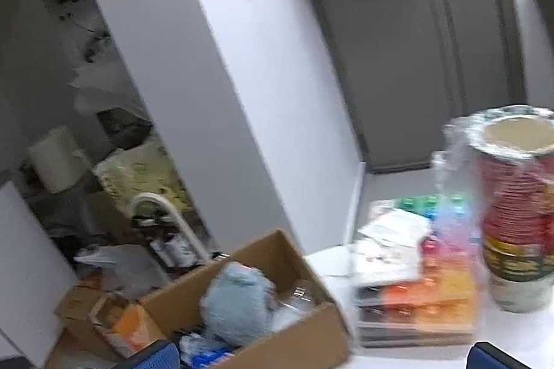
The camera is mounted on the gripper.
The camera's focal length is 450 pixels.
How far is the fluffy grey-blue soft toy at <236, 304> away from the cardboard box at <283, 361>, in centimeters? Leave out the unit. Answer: 9.2
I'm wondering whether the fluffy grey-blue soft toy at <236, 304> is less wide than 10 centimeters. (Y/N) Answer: Y
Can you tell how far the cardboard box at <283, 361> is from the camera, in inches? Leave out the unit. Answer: 17.1
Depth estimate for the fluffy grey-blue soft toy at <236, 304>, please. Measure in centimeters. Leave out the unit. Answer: 49.0
